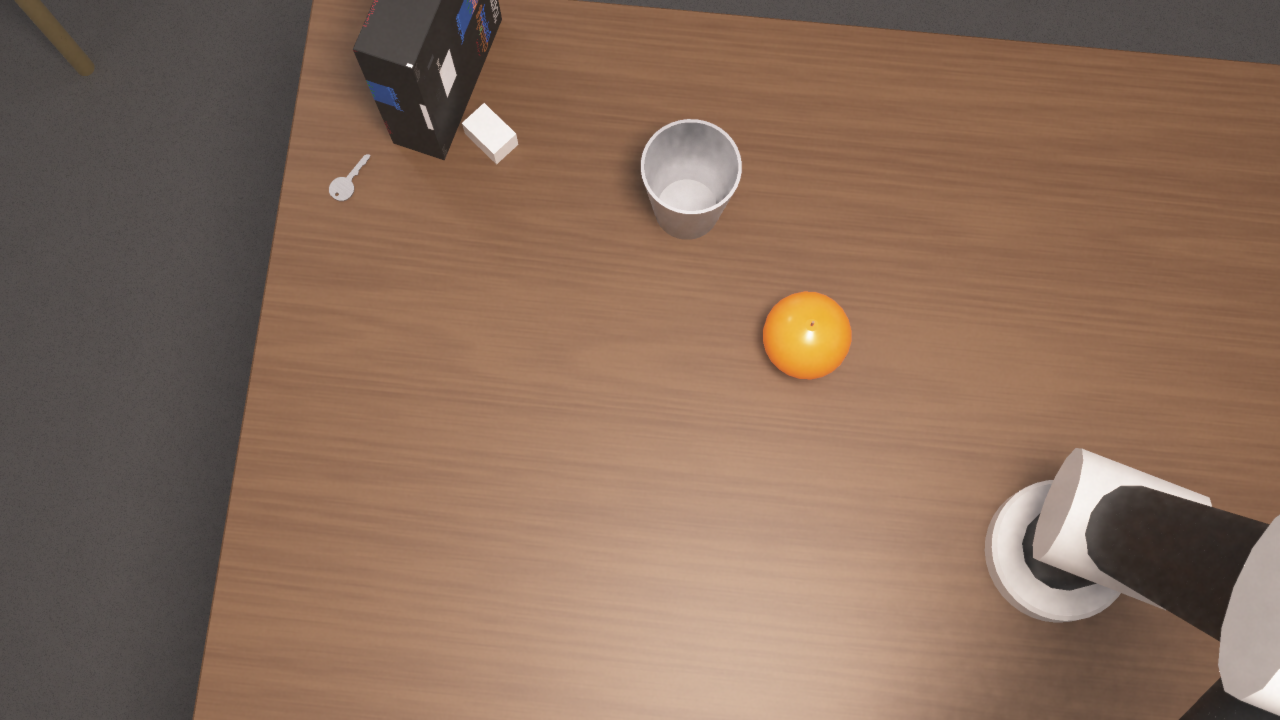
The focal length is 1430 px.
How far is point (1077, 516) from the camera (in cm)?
109.7
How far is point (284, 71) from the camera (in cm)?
222.9
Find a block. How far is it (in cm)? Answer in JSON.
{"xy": [490, 133], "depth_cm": 139.3}
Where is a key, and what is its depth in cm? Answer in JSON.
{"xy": [346, 183], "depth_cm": 140.6}
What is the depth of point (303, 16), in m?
2.251
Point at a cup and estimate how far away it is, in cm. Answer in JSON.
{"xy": [690, 176], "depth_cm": 140.1}
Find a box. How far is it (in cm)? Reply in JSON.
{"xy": [425, 65], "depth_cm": 124.5}
